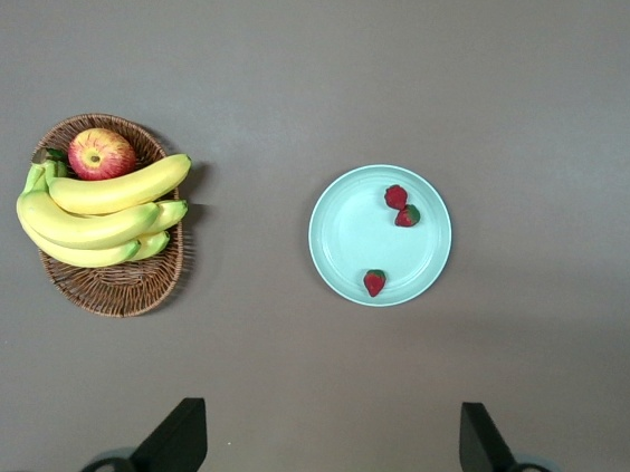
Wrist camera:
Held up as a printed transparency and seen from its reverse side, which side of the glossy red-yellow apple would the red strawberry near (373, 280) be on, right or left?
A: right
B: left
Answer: B
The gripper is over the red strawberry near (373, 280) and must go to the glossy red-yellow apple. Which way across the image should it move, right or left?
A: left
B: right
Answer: A
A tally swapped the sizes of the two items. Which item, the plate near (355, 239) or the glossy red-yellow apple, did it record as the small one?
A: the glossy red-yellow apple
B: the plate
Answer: B
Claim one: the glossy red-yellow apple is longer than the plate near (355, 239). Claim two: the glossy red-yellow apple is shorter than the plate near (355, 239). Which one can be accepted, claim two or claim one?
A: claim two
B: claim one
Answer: A
